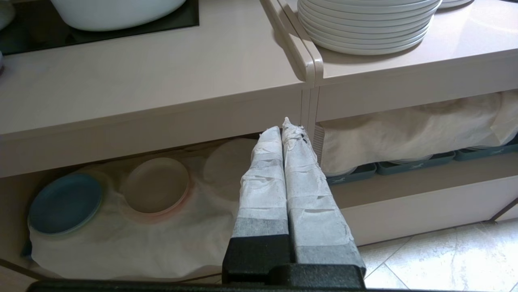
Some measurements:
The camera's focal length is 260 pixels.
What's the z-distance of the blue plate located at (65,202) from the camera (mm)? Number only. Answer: 781
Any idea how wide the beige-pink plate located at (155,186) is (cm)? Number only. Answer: 19.3
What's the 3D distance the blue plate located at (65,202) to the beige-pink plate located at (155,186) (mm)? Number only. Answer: 274
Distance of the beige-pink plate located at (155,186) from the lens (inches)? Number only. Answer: 31.5
